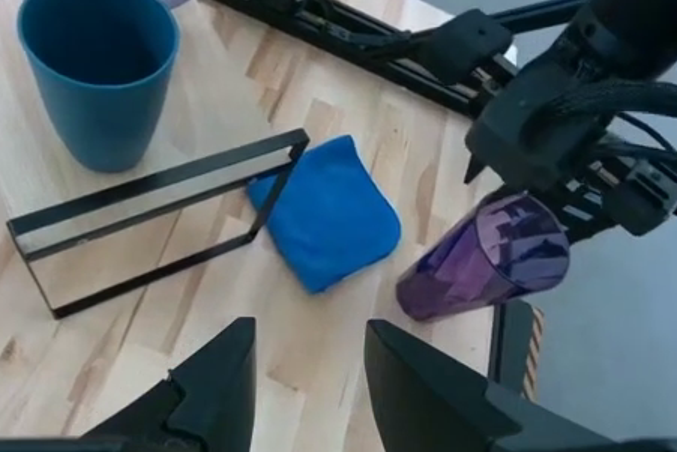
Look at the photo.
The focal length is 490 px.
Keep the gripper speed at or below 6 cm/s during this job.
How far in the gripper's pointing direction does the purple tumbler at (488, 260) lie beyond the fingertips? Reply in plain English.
26.9 cm in the pointing direction.
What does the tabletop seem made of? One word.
Wood
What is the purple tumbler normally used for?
It is normally used for holding drinks.
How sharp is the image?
The image is a little soft, but the main objects are easy to make out.
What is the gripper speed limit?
The gripper speed limit is 6 cm/s.
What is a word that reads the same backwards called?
A palindrome
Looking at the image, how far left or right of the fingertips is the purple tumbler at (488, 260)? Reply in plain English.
Looks like 16.6 cm to the right.
